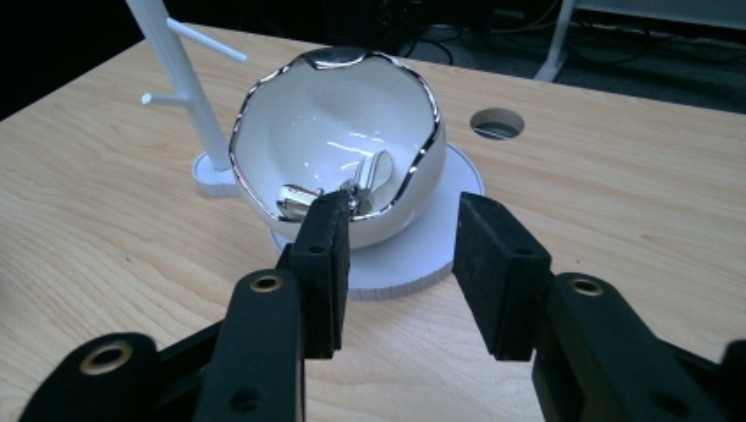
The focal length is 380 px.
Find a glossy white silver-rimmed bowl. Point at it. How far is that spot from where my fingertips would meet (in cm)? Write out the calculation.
Where the fingertips would meet: pixel (402, 233), depth ≈ 11.2 cm
Glossy white silver-rimmed bowl: pixel (338, 129), depth ≈ 29.3 cm
Ahead = object depth - fingertip depth = 29.3 - 11.2 = 18.1 cm
Right of the fingertips ≈ -3.5 cm
Down from the fingertips ≈ -6.9 cm
Distance = sqrt(ahead^2 + right^2 + down^2) = sqrt(18.1^2 + (-3.5)^2 + (-6.9)^2) = 19.7 cm
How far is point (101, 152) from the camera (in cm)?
40.0
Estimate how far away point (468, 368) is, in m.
0.219
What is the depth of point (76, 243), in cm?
31.8
